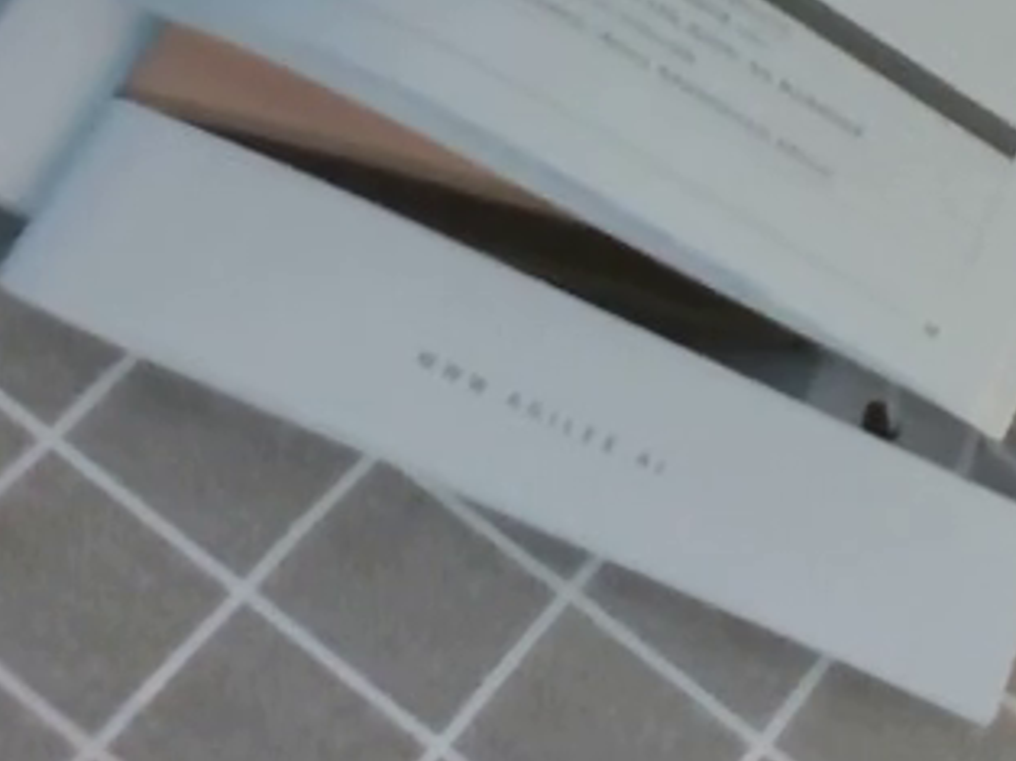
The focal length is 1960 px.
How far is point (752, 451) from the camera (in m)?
0.400
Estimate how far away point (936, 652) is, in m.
0.396
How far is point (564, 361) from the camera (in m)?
0.396
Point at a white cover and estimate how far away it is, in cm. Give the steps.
Position in the image: (519, 412)
Opposite edges: (491, 504), (579, 302)
Span in pixels = √((579 − 491)² + (504 − 302)²) = 220 px
Physical span ≈ 4.5 cm
Depth = focal length × physical span ÷ span in pixels = 1960 × 4.5 ÷ 220 = 40.1 cm
